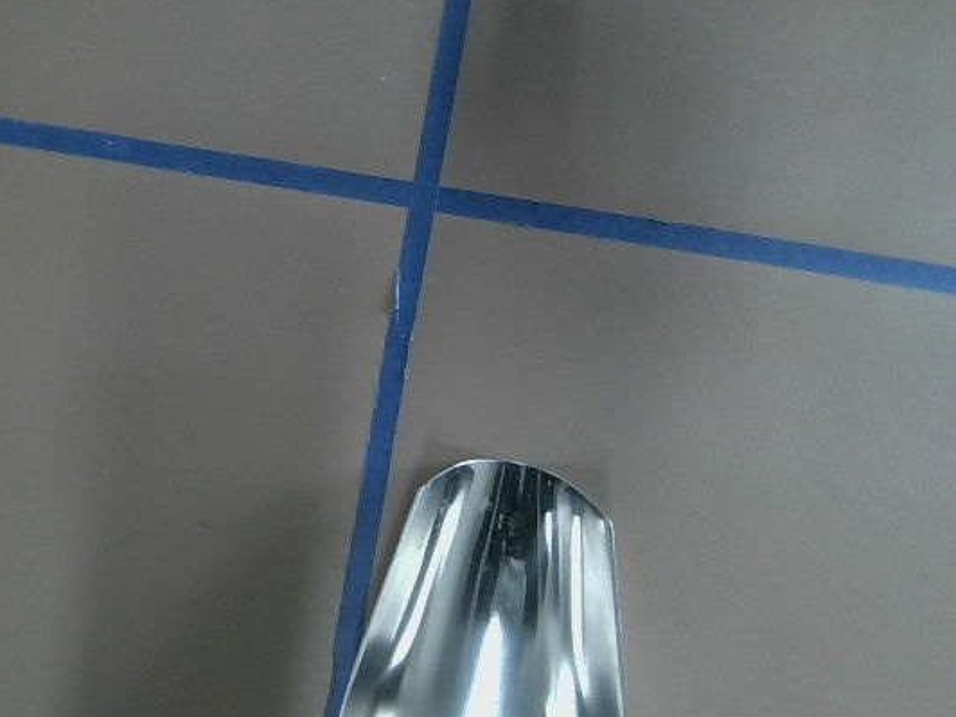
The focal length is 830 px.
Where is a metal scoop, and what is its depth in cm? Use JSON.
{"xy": [482, 712], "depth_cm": 29.2}
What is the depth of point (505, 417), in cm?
31.7
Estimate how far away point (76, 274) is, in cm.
32.3
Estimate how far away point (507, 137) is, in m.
0.315
